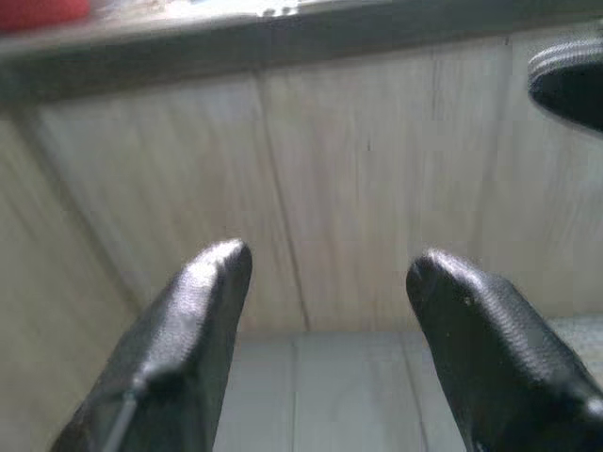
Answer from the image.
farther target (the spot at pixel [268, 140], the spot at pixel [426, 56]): the spot at pixel [268, 140]
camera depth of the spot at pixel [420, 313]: 9.9 centimeters
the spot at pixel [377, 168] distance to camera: 68.8 centimeters
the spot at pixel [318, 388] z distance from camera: 90.5 centimeters
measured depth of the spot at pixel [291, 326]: 96.1 centimeters
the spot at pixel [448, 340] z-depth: 8.2 centimeters
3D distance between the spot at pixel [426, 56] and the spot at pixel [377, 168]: 19.8 centimeters
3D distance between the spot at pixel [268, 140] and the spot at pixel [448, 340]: 60.8 centimeters
